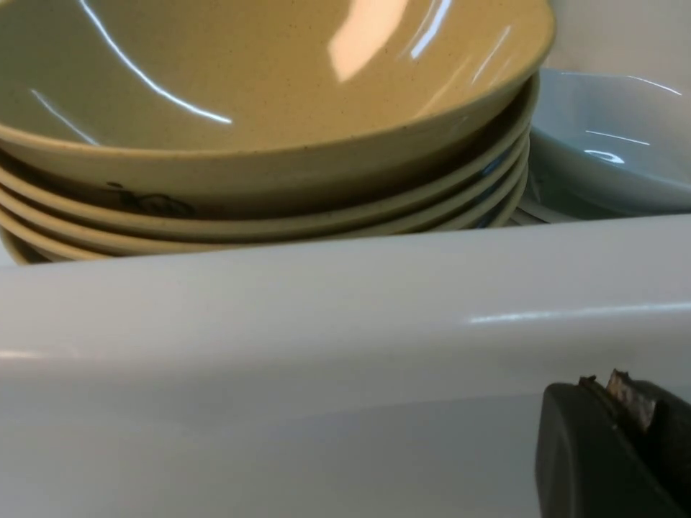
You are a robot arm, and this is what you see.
Q1. I'd like to know how much farther pixel (602, 96) is than pixel (520, 55) from where the camera is. In centimetres, please. Digits only.
A1. 10.1

Q2. I'd like to know how much farther pixel (543, 149) is than pixel (684, 486) from where the camera is. In centimetres, please. Digits only.
A2. 17.7

Q3. I'd like to know how much farther pixel (538, 34) is than pixel (659, 409) from where the camera is. In centimetres, please. Digits only.
A3. 13.7

Q4. Checking: how far is pixel (671, 201) from my camera right now in centimetres? Digits only.
A4. 24.4

Q5. Using depth, how far is pixel (684, 486) from pixel (671, 201) in centimetres? Digits only.
A5. 18.4

